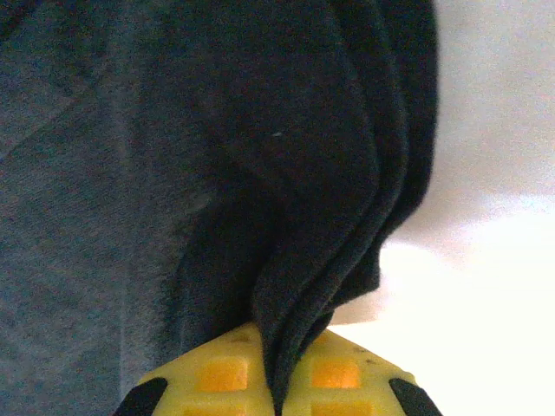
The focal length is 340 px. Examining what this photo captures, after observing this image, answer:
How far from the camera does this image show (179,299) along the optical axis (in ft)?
0.326

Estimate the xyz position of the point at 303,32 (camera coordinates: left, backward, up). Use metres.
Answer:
(-0.005, -0.069, 0.036)

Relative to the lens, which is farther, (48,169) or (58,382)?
(58,382)

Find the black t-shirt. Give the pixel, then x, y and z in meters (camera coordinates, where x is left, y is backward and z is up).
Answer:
(261, 173), at (0.004, -0.083, 0.009)

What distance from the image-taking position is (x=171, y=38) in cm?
7.3

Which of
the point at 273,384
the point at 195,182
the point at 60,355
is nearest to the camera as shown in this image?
the point at 273,384

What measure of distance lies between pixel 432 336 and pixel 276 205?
0.059 meters

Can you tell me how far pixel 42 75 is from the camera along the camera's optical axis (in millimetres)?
81

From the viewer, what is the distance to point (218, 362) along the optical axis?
0.071 meters

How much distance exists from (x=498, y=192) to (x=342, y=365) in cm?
5.1

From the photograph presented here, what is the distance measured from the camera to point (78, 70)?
0.081 m

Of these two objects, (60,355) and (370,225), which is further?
(60,355)

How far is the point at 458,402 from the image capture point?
10.6cm

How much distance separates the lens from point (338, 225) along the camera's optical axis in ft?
0.256

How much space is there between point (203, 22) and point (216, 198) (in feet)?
0.129

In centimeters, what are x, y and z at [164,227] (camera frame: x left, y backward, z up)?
(3.0, -9.0, -0.4)

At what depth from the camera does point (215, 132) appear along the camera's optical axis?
0.080m

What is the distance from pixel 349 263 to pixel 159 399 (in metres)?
0.047
